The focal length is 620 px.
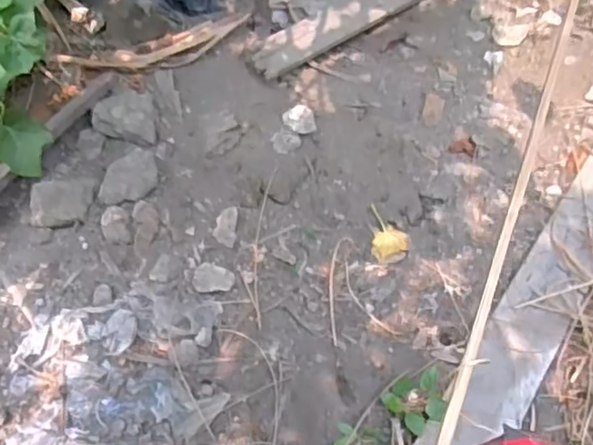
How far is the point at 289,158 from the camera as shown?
1.129 meters

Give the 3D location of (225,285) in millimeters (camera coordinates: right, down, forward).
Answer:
(-118, 104, 1016)

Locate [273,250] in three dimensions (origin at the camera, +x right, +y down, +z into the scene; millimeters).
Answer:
(-40, 48, 1053)

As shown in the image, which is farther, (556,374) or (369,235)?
(369,235)

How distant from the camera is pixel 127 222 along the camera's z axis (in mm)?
1065

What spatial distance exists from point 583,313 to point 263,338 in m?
0.490

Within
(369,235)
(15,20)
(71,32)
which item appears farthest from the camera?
(71,32)

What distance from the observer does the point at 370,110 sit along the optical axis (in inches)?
46.87

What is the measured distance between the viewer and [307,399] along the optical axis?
90.6cm

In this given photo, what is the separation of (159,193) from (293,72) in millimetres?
364

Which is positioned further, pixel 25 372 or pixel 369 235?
pixel 369 235

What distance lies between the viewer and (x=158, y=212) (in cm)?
107.5

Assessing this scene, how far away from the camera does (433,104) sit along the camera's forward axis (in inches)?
47.97

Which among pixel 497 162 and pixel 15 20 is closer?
pixel 15 20

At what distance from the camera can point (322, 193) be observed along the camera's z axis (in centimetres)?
112.0

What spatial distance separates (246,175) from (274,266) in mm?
180

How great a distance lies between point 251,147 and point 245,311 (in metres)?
0.318

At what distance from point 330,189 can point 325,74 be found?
254 millimetres

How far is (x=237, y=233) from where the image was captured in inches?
42.03

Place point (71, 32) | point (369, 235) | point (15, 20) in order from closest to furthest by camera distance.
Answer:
1. point (15, 20)
2. point (369, 235)
3. point (71, 32)

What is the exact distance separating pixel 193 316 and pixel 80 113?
456 mm

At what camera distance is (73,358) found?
935 millimetres

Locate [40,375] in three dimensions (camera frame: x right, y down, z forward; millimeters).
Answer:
(-392, 234, 921)
